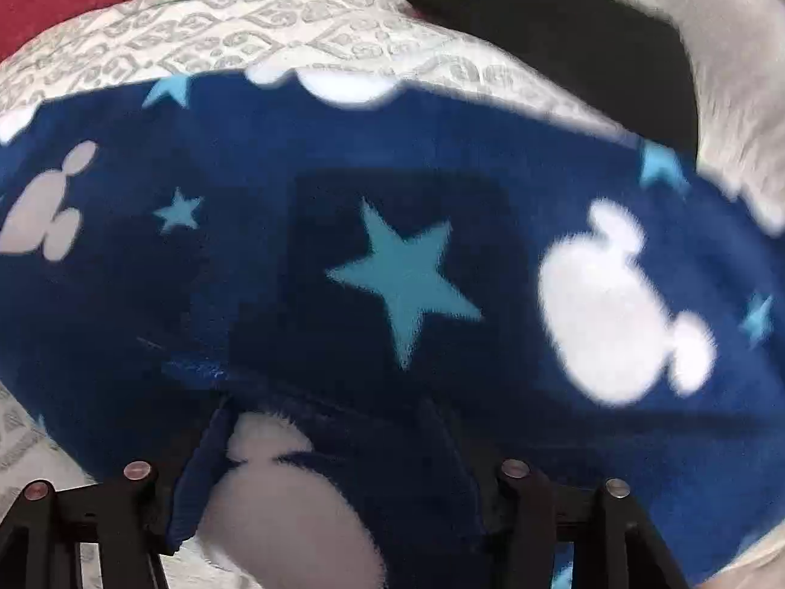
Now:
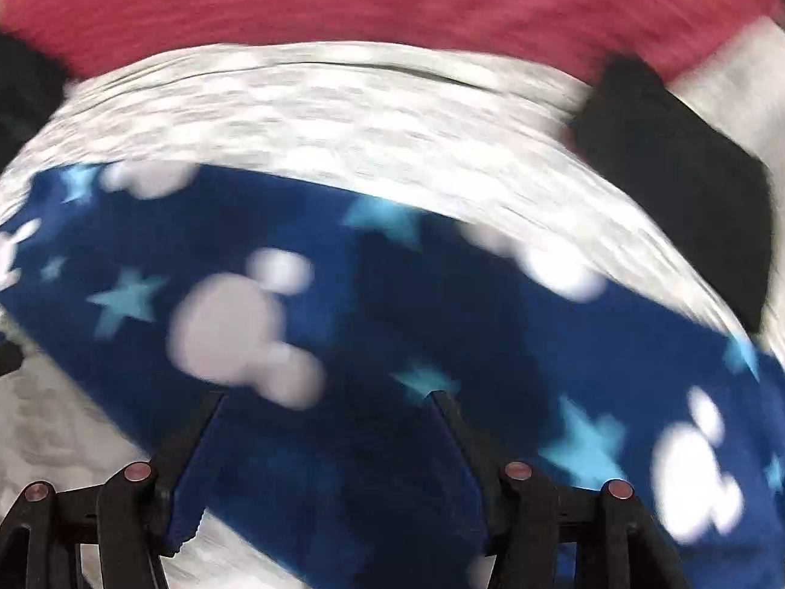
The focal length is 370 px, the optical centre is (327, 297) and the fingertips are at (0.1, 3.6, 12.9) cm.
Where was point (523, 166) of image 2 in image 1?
[354, 33]
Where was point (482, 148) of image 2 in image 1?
[310, 28]
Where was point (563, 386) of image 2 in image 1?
[360, 195]
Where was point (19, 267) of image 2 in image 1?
out of view
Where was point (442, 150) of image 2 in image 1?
[269, 39]
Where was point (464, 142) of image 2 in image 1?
[293, 27]
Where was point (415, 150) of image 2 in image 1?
[242, 46]
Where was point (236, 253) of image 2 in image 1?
[59, 157]
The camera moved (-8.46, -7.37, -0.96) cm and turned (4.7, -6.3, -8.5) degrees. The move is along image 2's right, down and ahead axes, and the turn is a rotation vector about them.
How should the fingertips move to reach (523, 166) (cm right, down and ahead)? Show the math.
Match in image 1: (354, 33)
Lens distortion: too large to triangulate
Estimated depth ~ 25.6 cm
Right of the camera ~ 15.9 cm
Down from the camera ~ -10.7 cm
From the fingertips = (right, down, depth) - fingertips = (15.9, -10.7, 25.6) - (0.1, 3.6, 12.9) = (15.8, -14.3, 12.7) cm
Between the fingers? no
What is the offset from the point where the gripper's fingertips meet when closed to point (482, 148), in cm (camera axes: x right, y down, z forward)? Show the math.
Match in image 1: (310, 28)
Lens distortion: too large to triangulate
Estimated depth ~ 26.8 cm
Right of the camera ~ 12.8 cm
Down from the camera ~ -12.3 cm
From the fingertips = (right, down, depth) - fingertips = (12.8, -12.3, 26.8) - (0.1, 3.6, 12.9) = (12.7, -15.9, 13.9) cm
Between the fingers? no
